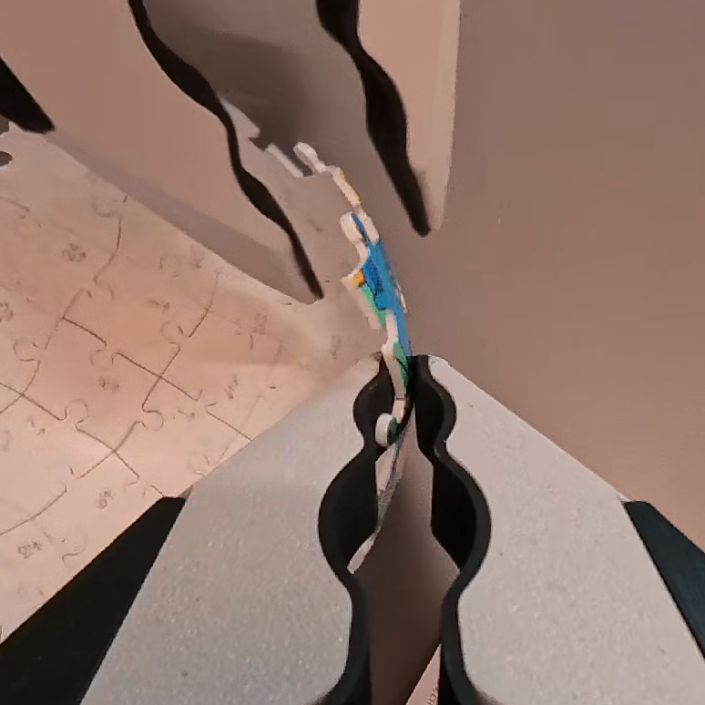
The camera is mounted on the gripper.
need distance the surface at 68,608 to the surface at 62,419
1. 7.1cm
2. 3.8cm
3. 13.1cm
3
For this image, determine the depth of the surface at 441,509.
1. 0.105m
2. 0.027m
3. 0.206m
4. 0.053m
1
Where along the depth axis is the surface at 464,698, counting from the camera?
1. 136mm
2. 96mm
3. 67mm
3
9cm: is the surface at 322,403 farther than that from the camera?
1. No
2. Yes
2
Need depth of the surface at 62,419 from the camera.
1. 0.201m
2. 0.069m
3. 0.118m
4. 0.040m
1
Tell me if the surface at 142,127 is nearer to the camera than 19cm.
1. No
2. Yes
2
